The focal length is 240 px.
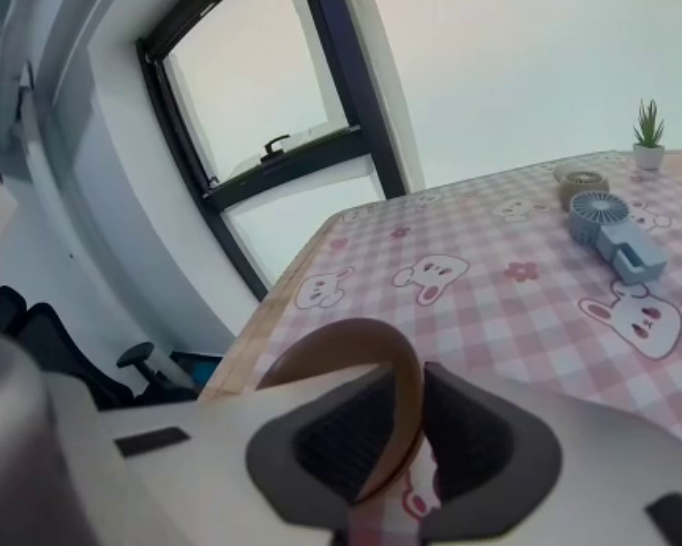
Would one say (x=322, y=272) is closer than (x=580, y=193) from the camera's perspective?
No

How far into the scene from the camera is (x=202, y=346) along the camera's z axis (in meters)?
1.46

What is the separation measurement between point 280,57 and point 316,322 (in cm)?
95.2

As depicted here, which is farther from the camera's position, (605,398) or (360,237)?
(360,237)

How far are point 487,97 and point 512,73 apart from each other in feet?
0.39

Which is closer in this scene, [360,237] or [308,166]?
[360,237]

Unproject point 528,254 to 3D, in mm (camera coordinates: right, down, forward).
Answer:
(200, -16, 204)

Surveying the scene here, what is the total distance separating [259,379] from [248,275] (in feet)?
3.65

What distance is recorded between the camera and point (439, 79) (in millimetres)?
570

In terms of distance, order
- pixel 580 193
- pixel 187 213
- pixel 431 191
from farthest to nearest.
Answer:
pixel 187 213
pixel 431 191
pixel 580 193

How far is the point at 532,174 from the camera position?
1.153ft

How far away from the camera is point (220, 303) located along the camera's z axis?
115.2 centimetres

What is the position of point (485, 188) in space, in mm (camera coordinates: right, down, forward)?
(280, -166, 388)

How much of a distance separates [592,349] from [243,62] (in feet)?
4.00

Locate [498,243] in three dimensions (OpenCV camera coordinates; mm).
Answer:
(187, -33, 242)

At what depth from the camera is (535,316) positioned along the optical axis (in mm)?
149

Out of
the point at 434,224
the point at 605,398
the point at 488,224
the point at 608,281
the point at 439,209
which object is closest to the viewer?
the point at 605,398

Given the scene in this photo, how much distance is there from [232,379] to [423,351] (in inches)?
8.68

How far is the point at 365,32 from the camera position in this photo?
20.88 inches

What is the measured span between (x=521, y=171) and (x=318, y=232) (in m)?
0.49

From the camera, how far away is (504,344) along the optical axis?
14.8 cm

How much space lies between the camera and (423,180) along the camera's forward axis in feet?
2.64

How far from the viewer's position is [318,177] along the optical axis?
2.955ft
